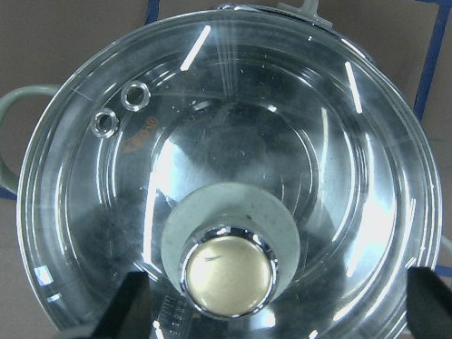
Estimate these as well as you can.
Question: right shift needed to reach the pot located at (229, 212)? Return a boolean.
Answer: false

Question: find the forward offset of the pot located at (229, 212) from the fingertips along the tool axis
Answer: Approximately 1.6 inches.

